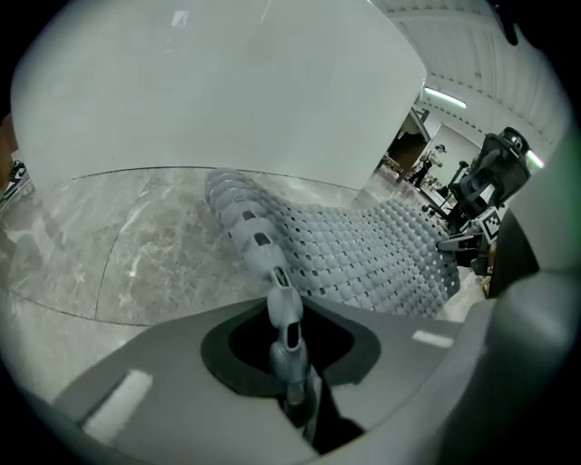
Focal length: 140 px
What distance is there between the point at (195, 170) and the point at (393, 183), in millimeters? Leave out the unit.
1942
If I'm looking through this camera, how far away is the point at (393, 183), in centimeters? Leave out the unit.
139.8
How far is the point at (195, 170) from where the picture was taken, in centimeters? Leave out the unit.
29.3
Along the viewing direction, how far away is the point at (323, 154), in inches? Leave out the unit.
15.4
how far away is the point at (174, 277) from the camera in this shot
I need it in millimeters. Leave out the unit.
136
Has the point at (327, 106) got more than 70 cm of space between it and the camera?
no
